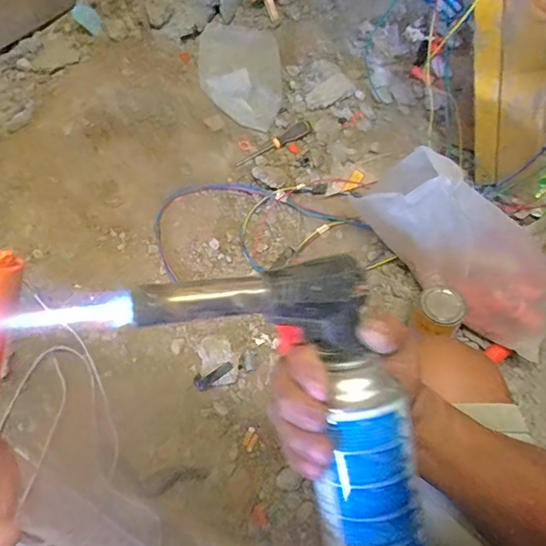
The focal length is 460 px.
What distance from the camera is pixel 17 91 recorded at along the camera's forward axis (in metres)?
1.147

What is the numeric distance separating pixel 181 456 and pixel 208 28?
103.4 cm

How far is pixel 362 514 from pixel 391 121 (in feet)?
3.438

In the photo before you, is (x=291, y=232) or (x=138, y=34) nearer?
(x=291, y=232)

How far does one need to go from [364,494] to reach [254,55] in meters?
1.131

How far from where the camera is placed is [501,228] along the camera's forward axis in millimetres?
788

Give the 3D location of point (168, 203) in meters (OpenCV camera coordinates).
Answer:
(-0.224, -0.148, 0.977)

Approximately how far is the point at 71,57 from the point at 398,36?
876mm

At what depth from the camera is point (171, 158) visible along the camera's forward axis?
3.299 ft

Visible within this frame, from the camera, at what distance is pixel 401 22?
131.1cm

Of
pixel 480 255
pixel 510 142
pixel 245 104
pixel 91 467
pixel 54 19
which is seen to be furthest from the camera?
pixel 54 19

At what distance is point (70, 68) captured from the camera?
3.726 feet

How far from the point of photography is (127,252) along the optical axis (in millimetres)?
930

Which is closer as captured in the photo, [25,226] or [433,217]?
[433,217]

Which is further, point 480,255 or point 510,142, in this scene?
point 510,142

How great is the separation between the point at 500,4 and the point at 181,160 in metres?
0.655

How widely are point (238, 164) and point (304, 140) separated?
0.179 metres

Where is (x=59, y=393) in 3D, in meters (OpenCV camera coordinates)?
(-0.376, 0.212, 0.804)

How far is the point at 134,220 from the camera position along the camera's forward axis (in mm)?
945

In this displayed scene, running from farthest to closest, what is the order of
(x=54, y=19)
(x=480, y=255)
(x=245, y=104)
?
1. (x=54, y=19)
2. (x=245, y=104)
3. (x=480, y=255)

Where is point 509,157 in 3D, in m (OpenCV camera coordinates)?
(0.514, -0.252, 1.000)

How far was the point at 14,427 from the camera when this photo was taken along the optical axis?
75.5 cm

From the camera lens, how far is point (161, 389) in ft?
2.811
